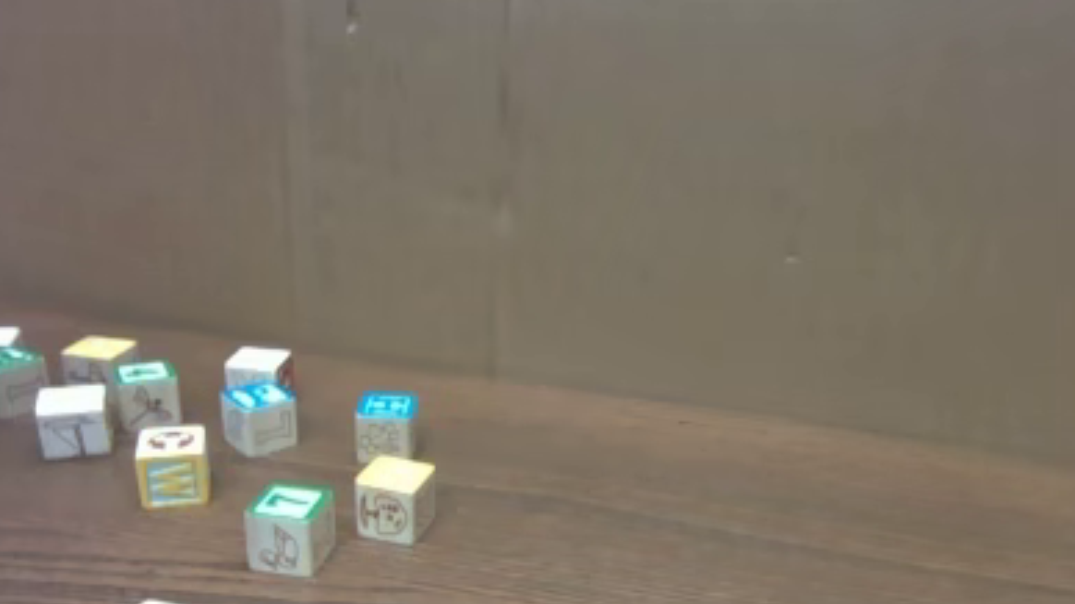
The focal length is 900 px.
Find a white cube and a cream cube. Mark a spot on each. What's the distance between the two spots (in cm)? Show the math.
White cube: pixel (73, 403), depth ≈ 47.0 cm
Cream cube: pixel (392, 491), depth ≈ 43.2 cm
Offset across the image ≈ 18.6 cm
Depth offset = 47.0 - 43.2 = 3.8 cm
Distance = √(offset across the image² + depth offset²) = √(18.6² + 3.8²) = 19.0 cm
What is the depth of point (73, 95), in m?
0.594
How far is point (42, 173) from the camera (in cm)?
62.2
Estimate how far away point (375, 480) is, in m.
0.436
